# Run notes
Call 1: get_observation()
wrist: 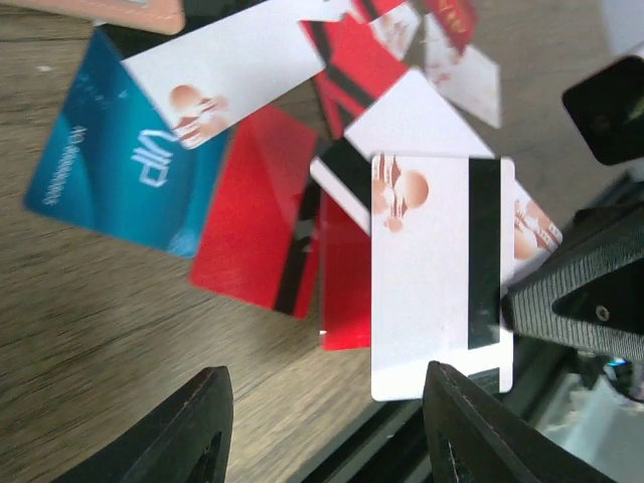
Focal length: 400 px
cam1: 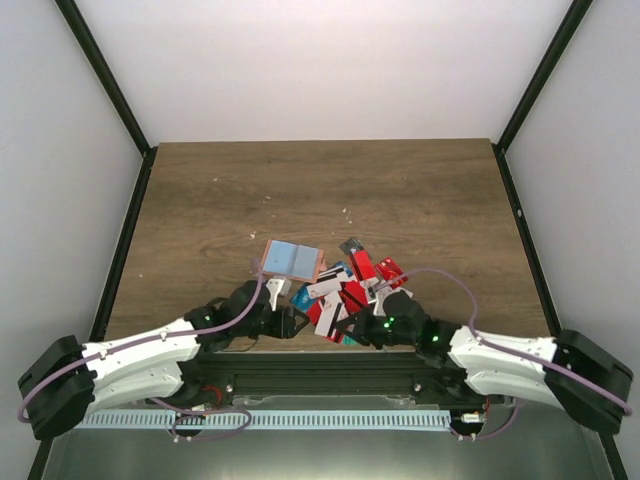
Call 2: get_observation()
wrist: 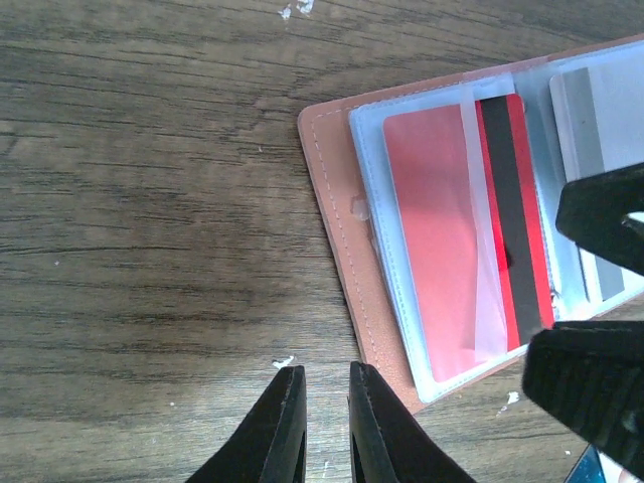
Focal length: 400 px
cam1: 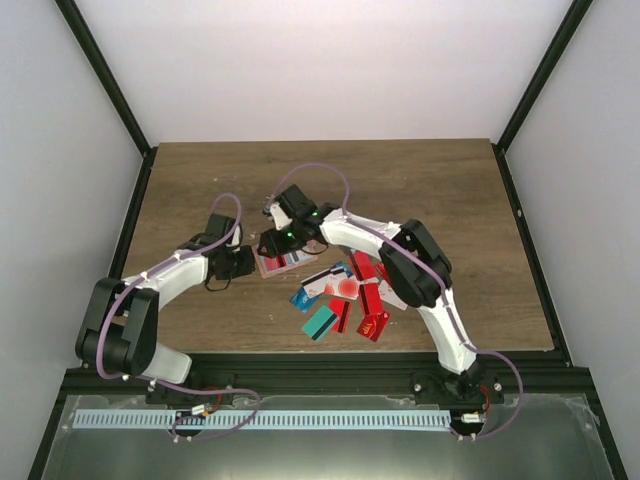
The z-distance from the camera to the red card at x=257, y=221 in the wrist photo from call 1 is 16.2 centimeters.
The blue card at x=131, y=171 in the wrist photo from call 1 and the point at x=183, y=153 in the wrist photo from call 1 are 2.0 centimeters apart.
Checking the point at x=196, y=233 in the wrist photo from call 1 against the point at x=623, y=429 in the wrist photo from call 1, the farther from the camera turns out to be the point at x=623, y=429 in the wrist photo from call 1.
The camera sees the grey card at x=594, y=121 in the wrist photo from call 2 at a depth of 14.2 centimeters.
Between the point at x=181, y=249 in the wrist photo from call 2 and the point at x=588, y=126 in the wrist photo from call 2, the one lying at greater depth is the point at x=588, y=126 in the wrist photo from call 2.
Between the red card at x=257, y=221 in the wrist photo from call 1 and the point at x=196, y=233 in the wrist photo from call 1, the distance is 2.6 centimeters.
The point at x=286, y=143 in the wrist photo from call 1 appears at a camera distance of 17.6 centimeters.
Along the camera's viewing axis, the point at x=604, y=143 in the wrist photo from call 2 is 14.5 centimeters out.
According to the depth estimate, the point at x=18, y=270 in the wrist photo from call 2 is 9.8 centimeters from the camera.
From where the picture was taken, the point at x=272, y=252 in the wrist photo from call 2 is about 11.8 centimeters away.
